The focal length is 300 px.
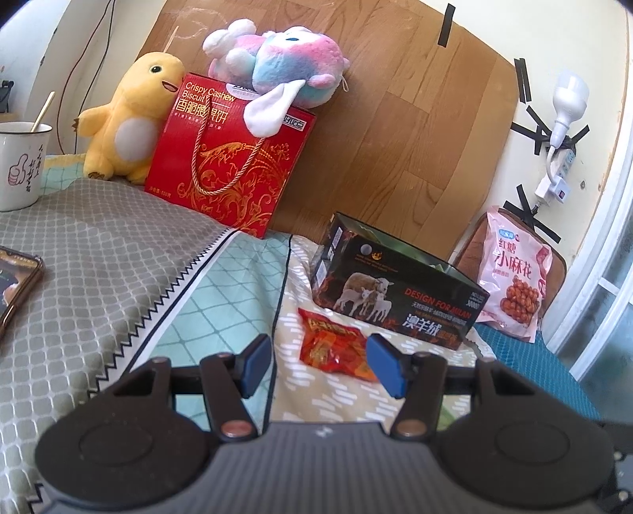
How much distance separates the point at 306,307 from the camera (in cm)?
28.5

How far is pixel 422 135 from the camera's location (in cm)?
46.9

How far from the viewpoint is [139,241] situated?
0.780ft

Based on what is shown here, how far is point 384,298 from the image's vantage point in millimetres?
305

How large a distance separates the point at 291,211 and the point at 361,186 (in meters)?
0.133

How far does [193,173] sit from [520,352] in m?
0.608

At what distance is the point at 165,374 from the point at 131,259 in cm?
17.8

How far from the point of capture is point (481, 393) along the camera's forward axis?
0.224 ft

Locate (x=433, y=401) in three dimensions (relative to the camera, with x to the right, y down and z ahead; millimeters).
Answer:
(29, 34, 70)

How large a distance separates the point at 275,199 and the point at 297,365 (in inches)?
10.63

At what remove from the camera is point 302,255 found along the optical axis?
417 mm

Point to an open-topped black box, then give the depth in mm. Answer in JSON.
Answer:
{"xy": [400, 285], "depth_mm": 301}

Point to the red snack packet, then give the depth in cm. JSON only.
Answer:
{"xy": [336, 346], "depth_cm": 22.8}

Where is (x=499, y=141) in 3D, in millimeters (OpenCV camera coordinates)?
(354, -263, 474)

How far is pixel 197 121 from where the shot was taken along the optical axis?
13.83 inches

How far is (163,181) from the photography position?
0.377 m

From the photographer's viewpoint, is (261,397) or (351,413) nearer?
(261,397)

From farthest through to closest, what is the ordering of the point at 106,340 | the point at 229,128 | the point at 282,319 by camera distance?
the point at 229,128
the point at 282,319
the point at 106,340

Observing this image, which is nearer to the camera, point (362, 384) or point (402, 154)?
point (362, 384)
